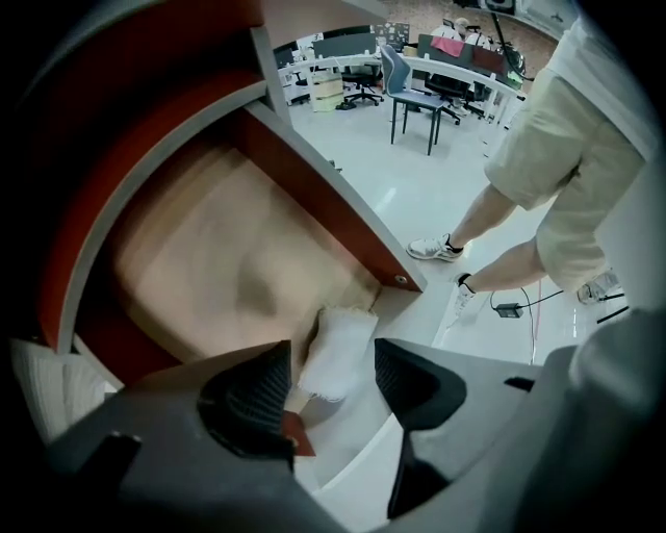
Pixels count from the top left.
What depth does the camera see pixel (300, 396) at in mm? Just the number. 136
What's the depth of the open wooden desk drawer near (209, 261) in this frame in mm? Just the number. 105
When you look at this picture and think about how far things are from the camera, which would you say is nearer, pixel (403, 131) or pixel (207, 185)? pixel (207, 185)
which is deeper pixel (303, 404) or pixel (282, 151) pixel (303, 404)
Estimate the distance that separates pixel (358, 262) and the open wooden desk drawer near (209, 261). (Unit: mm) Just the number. 137
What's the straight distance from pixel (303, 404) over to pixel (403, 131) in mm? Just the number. 2015
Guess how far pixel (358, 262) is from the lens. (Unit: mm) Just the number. 164
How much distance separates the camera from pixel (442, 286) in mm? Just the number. 119
